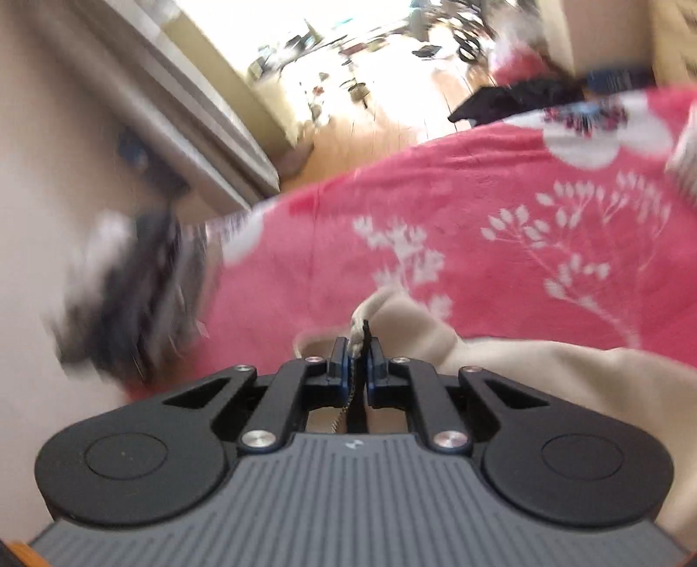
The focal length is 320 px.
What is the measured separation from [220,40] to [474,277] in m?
1.971

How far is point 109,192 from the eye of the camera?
1118 millimetres

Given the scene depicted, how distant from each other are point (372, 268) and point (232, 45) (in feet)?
6.451

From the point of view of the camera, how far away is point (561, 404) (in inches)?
2.50

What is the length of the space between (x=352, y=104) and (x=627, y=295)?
214.8 cm

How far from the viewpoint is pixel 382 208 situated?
0.404 meters

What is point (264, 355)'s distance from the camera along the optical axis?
372mm

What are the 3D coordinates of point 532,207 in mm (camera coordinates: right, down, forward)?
(186, -70, 298)

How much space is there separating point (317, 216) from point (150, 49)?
4.537 ft

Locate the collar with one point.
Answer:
(361, 333)

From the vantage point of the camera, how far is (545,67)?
1.040m

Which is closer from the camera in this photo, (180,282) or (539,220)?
(539,220)

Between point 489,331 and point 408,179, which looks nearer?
point 489,331

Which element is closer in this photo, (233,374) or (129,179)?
(233,374)

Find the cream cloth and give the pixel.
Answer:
(544, 374)

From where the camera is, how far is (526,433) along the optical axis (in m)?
0.057

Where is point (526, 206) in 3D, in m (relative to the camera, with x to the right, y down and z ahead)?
(0.181, -0.071, 0.304)

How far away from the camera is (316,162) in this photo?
179.9 cm

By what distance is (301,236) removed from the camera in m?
0.453
